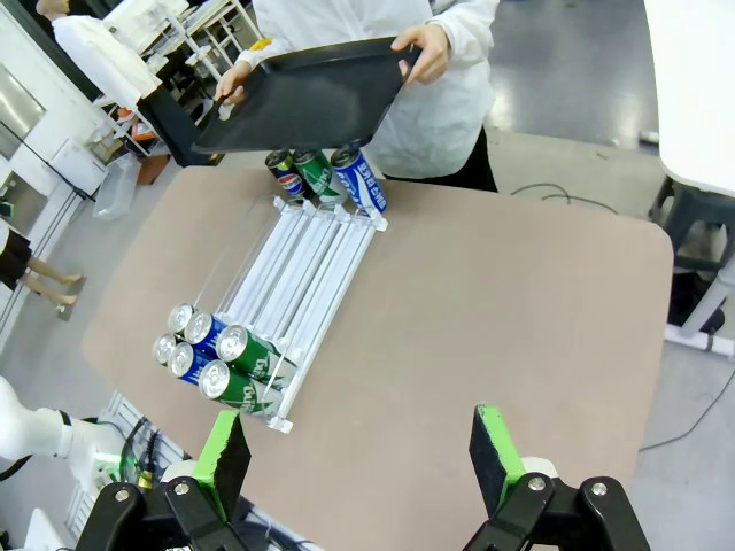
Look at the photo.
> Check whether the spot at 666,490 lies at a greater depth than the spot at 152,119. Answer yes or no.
No.
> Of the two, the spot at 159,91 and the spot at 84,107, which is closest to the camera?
The spot at 159,91.
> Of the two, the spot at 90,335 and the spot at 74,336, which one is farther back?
The spot at 74,336.
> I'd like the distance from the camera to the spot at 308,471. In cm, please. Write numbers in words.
Fifty-five centimetres.
